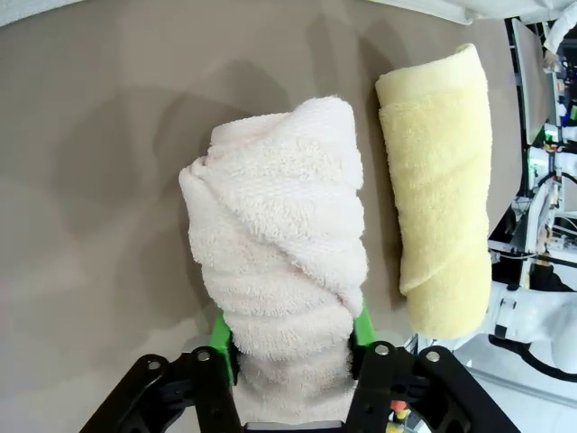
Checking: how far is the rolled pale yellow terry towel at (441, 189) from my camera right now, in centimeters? about 19.3 centimeters
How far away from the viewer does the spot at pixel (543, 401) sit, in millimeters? about 1577 millimeters
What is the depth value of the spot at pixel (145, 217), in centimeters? about 12.9 centimeters
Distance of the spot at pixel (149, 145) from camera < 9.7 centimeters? no
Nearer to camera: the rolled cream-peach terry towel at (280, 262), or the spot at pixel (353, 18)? the rolled cream-peach terry towel at (280, 262)
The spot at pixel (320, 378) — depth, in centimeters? about 11.3 centimeters
